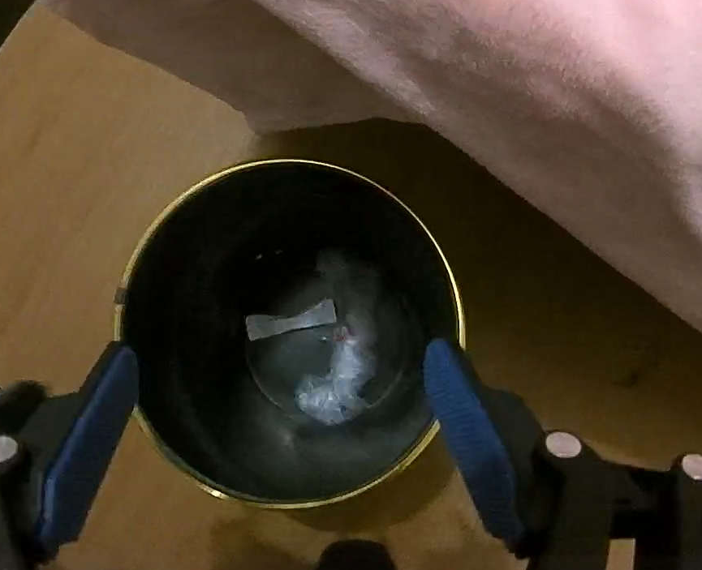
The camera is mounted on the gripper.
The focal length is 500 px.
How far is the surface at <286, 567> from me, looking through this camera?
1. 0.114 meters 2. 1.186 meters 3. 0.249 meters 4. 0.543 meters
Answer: 4
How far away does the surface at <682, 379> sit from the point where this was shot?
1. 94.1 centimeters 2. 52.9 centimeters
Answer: 2
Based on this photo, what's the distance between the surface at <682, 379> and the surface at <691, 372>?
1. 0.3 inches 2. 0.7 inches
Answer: 2
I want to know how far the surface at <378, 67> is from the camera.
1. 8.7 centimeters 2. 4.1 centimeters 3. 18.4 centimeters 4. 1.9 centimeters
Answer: 3
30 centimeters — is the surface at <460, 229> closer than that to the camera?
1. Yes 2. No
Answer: 2
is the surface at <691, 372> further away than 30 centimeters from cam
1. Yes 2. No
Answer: 1
